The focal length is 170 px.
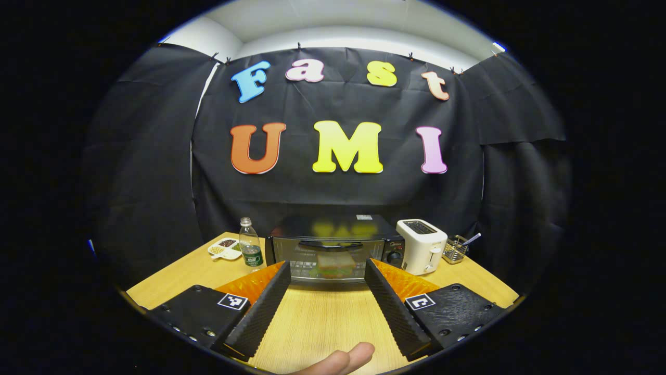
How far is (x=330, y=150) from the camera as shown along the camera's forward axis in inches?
31.17

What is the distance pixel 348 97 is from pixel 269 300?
957mm

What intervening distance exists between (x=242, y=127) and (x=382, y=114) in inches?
29.55

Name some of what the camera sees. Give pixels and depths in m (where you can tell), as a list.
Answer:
- snack dish [225,248]: 0.526 m
- water bottle [251,245]
- white toaster [421,252]: 0.380 m
- black electric oven [333,245]: 0.340 m
- small wire basket [457,248]
- wooden table [317,317]

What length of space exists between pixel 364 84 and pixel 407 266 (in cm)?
100.7

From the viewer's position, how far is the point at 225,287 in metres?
0.08

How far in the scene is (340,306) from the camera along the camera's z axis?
30.7cm

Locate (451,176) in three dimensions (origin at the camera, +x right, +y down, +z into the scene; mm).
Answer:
(650, -87, 725)

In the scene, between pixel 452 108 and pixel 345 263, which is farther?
pixel 452 108

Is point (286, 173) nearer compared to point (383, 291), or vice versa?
point (383, 291)

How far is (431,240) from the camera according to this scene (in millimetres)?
376

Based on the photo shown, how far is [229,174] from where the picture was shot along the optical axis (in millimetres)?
752

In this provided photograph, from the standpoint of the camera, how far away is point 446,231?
72.8cm

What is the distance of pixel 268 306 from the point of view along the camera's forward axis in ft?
0.24

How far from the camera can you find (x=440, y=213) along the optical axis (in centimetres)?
74.2

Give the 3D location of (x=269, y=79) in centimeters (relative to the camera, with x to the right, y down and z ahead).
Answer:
(-35.8, -72.7, 70.7)

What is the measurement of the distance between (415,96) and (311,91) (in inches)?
23.70
